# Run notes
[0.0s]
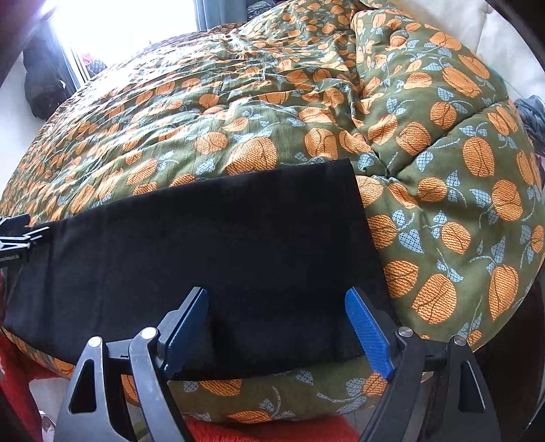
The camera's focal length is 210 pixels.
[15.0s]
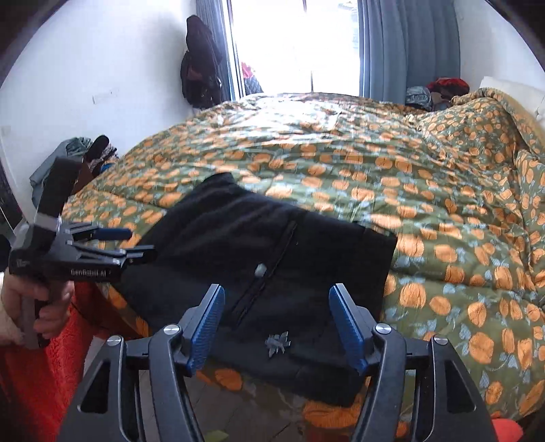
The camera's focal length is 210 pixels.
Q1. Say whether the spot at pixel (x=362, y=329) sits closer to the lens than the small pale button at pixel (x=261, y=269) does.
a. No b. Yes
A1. b

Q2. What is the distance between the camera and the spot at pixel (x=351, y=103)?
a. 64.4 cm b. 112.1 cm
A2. b

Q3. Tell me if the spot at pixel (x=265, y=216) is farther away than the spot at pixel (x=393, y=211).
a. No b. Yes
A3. a

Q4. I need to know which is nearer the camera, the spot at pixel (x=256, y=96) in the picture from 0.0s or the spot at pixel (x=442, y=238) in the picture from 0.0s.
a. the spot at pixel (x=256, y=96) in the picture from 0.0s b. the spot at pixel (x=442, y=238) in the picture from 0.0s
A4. b

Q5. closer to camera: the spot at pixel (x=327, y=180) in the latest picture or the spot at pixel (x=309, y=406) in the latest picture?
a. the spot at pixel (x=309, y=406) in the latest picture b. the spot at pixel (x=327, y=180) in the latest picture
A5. a

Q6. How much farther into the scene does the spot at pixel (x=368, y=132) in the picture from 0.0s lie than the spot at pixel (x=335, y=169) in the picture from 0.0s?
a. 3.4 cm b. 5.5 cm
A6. b

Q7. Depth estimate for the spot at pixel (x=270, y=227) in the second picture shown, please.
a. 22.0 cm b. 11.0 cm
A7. a

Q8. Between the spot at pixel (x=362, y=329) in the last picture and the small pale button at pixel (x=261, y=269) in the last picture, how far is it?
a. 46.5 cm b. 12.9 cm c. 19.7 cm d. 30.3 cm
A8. b

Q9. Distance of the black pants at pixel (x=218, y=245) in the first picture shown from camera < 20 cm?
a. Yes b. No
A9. a

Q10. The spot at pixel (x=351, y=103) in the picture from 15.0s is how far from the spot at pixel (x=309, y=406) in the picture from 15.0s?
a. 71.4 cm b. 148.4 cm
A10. b

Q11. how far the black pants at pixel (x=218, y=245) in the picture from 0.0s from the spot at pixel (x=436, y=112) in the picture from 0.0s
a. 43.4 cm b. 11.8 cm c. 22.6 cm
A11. c

